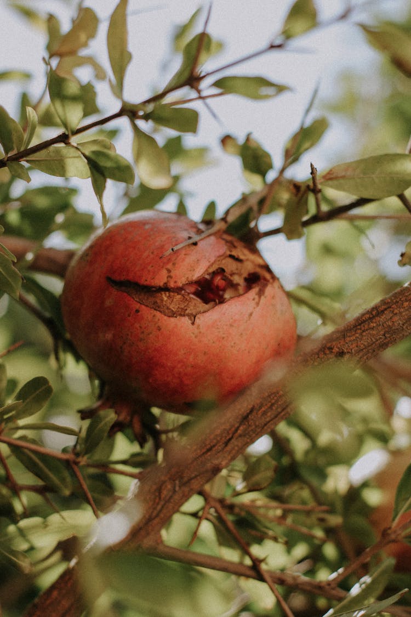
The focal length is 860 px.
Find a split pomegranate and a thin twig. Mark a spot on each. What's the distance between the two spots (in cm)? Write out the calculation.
Split pomegranate: pixel (174, 312), depth ≈ 32.6 cm
Thin twig: pixel (84, 488), depth ≈ 32.6 cm
Offset across the image ≈ 7.5 cm
Depth offset = 32.6 - 32.6 = 0.0 cm
Distance = √(offset across the image² + depth offset²) = √(7.5² + 0.0²) = 7.5 cm
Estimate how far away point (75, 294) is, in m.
0.343
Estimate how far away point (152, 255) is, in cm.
33.3
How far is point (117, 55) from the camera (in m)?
0.332
